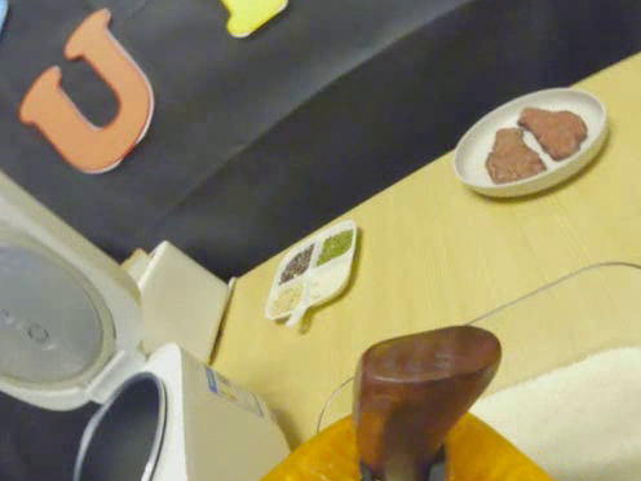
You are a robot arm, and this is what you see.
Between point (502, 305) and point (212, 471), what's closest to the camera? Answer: point (212, 471)
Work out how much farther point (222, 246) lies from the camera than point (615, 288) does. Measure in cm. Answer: 58.0
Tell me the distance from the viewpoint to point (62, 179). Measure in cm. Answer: 78.7
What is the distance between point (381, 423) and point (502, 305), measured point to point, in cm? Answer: 27.9
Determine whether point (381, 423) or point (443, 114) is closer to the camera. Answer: point (381, 423)
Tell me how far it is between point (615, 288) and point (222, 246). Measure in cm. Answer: 71.4
